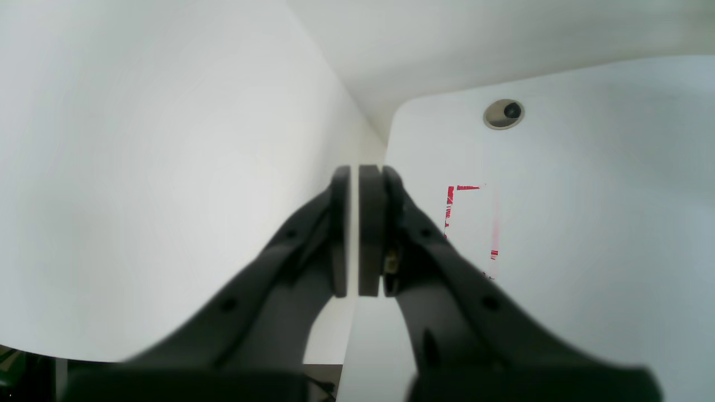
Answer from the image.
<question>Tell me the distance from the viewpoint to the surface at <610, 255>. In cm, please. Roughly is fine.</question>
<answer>40</answer>
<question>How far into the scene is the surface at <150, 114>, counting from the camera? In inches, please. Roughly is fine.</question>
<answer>17</answer>
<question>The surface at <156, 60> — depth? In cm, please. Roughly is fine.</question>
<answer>44</answer>
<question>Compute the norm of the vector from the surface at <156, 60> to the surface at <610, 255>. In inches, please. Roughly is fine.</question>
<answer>27</answer>
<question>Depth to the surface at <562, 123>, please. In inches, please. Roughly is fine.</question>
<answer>19</answer>
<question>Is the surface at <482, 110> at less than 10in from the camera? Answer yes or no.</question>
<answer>No.</answer>
